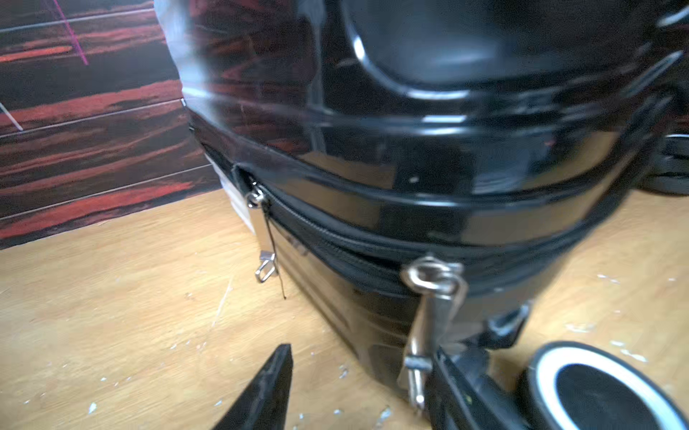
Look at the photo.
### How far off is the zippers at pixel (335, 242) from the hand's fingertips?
4.1 cm

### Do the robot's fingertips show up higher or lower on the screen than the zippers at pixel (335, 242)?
lower

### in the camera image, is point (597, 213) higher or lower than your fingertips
higher

